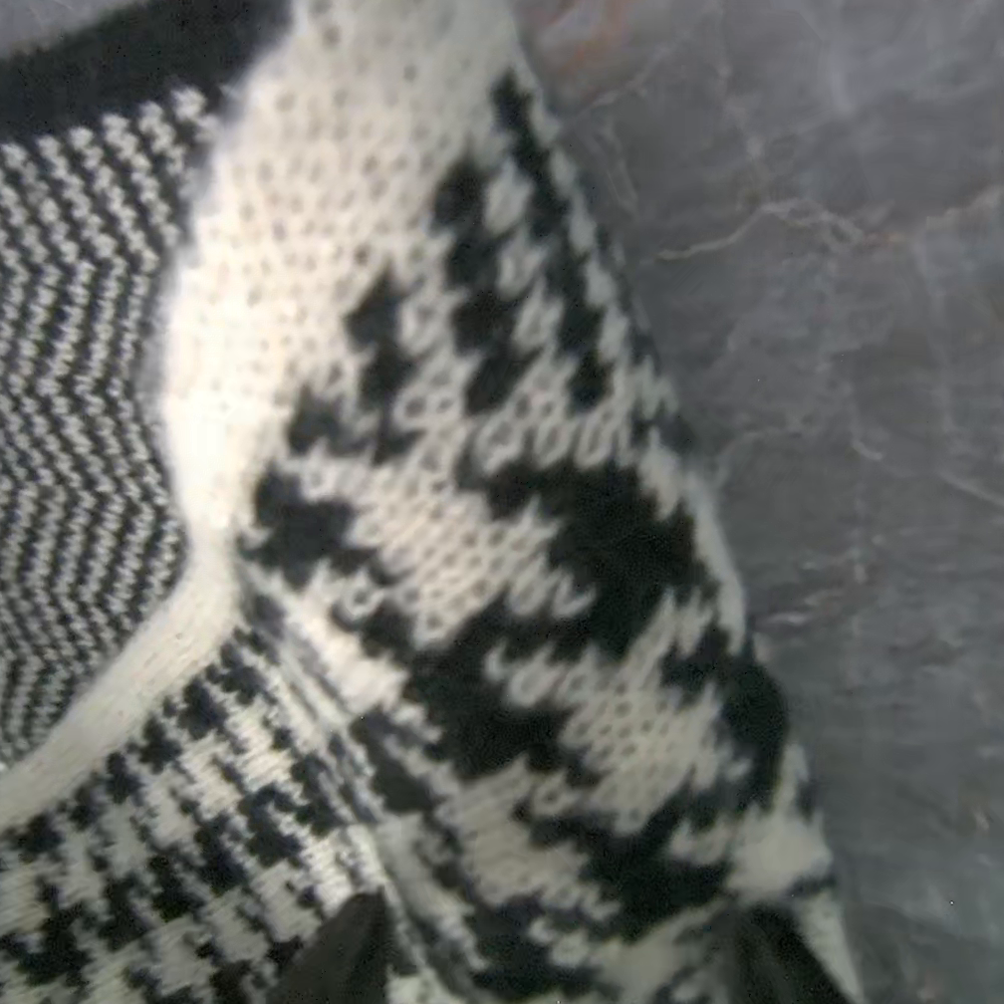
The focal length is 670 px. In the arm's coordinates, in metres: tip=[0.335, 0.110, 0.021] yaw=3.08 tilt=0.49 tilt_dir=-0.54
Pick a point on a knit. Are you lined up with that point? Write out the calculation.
Knit: at (41, 346)
Going straight down, the gripper lands at: (605, 852)
Gap right in the image ≈ -0.119 m
Gap up in the image ≈ 0.075 m
Image right, in the arm's axes = (cos(yaw), sin(yaw)) = (cos(3.08), sin(3.08)) = (-0.998, 0.062)
Image up, in the arm's axes = (-sin(yaw), cos(yaw)) = (-0.062, -0.998)
Move = gap right · image right + gap up · image up = -0.119 · (-0.998, 0.062) + 0.075 · (-0.062, -0.998) = (0.114, -0.082) m
New position = tip + move = (0.335, 0.110) + (0.114, -0.082) = (0.449, 0.028) m
Distance to move = √(0.114² + (-0.082)²) = 0.140 m
Lined up (within 0.02 m)? 0.140 ≥ 0.02, so no
